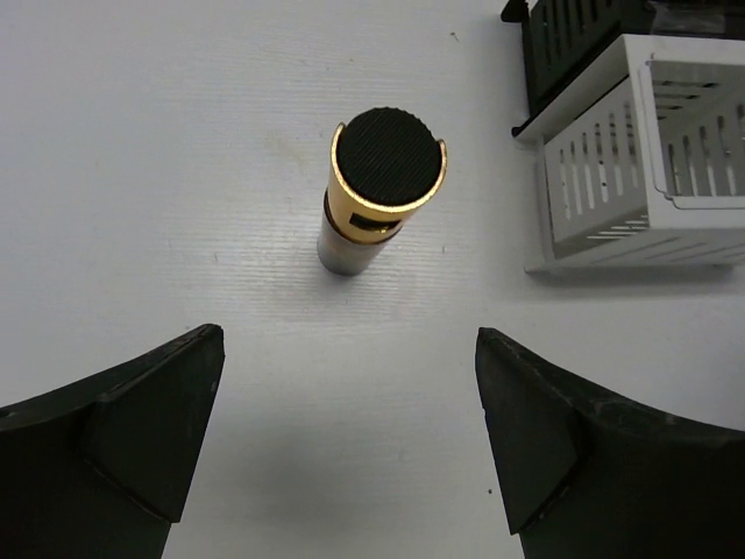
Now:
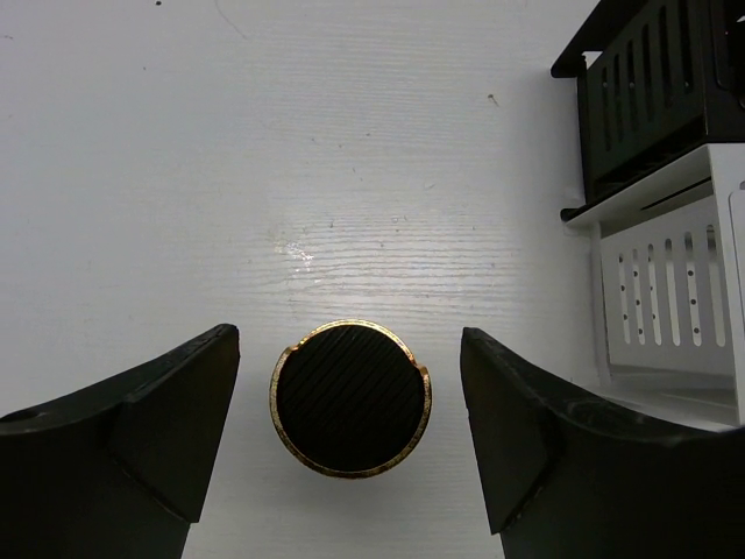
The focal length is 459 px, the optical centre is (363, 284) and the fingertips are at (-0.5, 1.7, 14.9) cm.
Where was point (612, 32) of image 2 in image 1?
out of view
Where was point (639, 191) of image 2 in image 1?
[573, 95]
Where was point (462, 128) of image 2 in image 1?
[430, 59]
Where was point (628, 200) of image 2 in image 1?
[564, 107]
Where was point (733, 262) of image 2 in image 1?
[643, 123]
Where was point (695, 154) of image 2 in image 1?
[615, 45]
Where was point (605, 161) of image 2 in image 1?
[547, 80]
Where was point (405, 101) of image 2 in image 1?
[381, 34]
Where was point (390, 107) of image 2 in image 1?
[369, 38]
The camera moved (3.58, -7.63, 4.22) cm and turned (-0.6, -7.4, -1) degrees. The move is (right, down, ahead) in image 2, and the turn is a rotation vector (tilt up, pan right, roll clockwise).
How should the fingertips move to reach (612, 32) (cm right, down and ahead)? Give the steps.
Same point in image 1: out of view, so can't triangulate
Depth: about 26.2 cm
Right of the camera: about 14.5 cm
Down from the camera: about -14.6 cm
From the fingertips = (right, down, depth) - fingertips = (14.5, -14.6, 26.2) - (-0.5, 1.7, 14.9) = (15.0, -16.3, 11.3) cm
Between the fingers? no
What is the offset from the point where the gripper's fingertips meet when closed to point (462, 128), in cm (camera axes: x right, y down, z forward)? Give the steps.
Same point in image 1: (430, 59)
Lens distortion: small
With the camera's turn undone = (430, 59) rotated by (0.6, 7.4, 1) degrees = (497, 48)
Disparity in y = 48 - 128 = -80 px
Pixels from centre = 48 - 284 = -236 px
Depth = (focal length * move down - pixels from centre * move ahead) / disparity = (459 * (-7.63) - (-236) * 4.22) / (-80) = (-3502.17 - (-995.92)) / (-80) = -2506.25 / (-80) = 31.3 cm
Right of the camera = (x - centre x) * depth / focal length = (462 - 363) * 31.3 / 459 = 6.8 cm
Down from the camera = (y - centre y) * depth / focal length = (128 - 284) * 31.3 / 459 = -10.6 cm
From the fingertips = (right, down, depth) - fingertips = (6.8, -10.6, 31.3) - (-0.5, 1.7, 14.9) = (7.3, -12.3, 16.4) cm
Between the fingers? no
